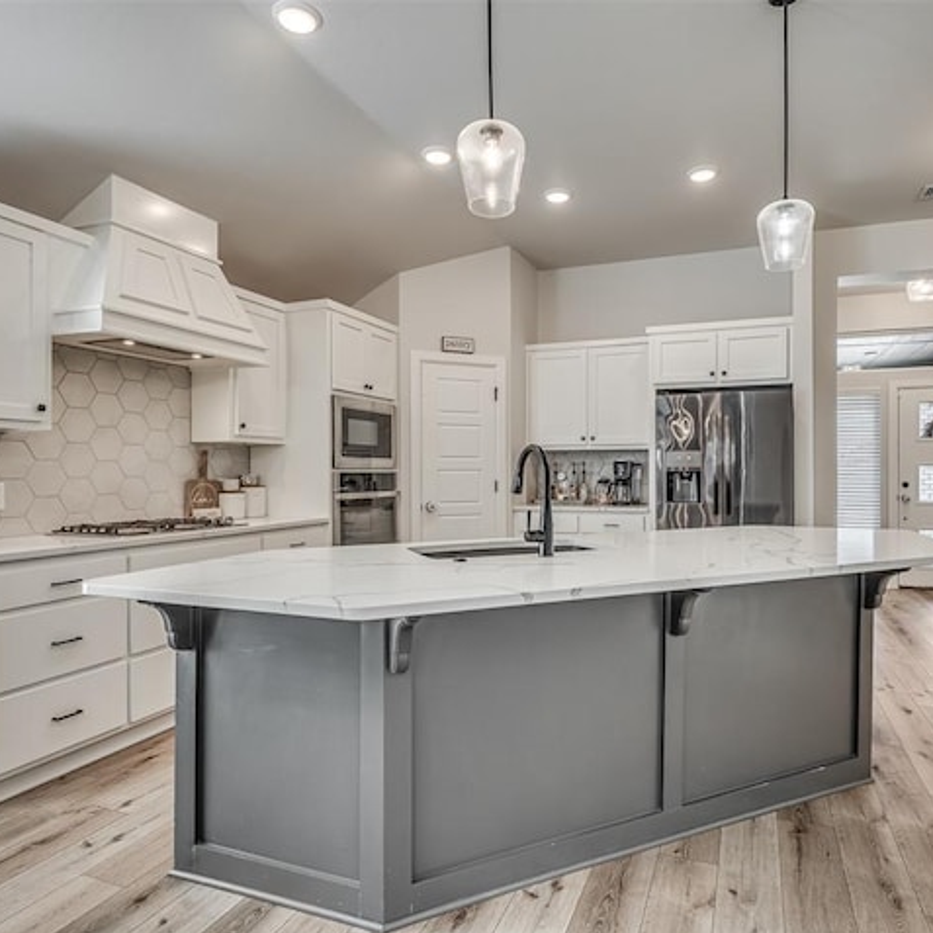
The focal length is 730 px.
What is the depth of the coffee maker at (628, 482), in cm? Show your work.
Edges: (628, 459), (628, 505)
True size ≈ 33.9 cm
Apparent size = 505 - 459 = 46 px
Distance = focal length · true size / apparent size = 730 · 33.9 / 46 = 538.0 cm
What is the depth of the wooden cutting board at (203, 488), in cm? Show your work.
Edges: (205, 448), (205, 518)
True size ≈ 38.4 cm
Apparent size = 518 - 448 = 70 px
Distance = focal length · true size / apparent size = 730 · 38.4 / 70 = 400.5 cm
